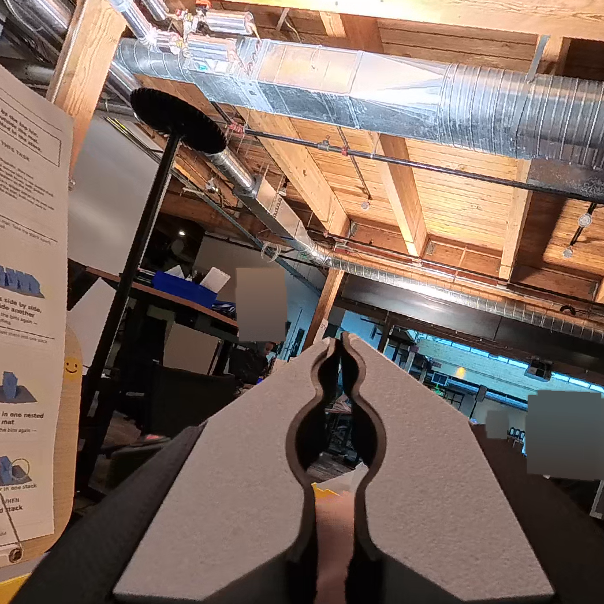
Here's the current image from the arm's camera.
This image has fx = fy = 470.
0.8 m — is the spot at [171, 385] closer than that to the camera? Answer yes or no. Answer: no
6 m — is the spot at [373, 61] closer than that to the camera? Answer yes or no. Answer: yes
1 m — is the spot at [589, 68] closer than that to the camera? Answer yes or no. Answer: no
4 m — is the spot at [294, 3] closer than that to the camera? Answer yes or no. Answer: yes
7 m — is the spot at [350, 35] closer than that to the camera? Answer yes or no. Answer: yes
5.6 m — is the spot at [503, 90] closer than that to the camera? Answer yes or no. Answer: yes
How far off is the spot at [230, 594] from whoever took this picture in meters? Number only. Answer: 0.06
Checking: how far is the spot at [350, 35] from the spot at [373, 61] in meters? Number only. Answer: 0.47
